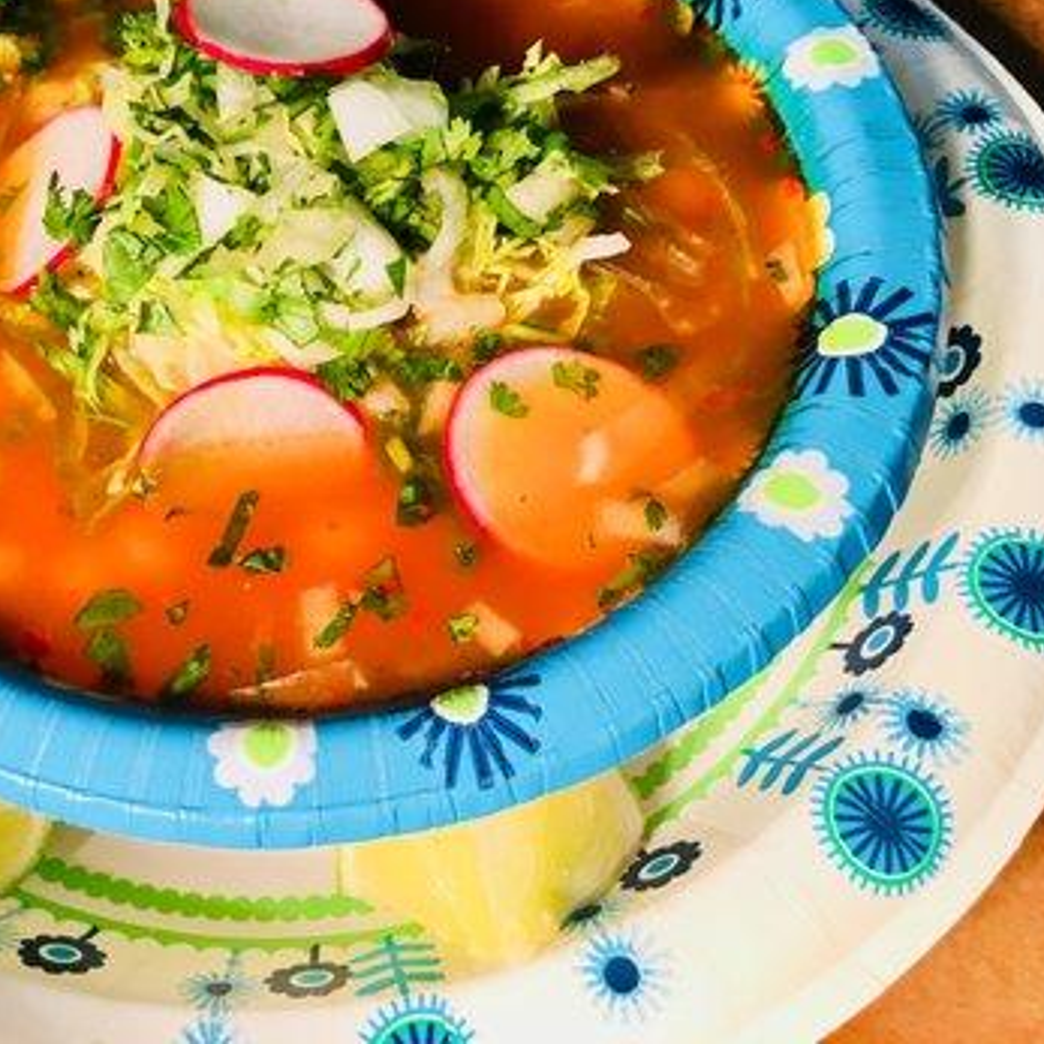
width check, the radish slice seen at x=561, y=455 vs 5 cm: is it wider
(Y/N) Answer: N
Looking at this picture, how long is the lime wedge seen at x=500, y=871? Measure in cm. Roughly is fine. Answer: Looks like 4 cm.
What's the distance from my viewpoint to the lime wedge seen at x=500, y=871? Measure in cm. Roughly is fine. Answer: It's about 33 cm away.
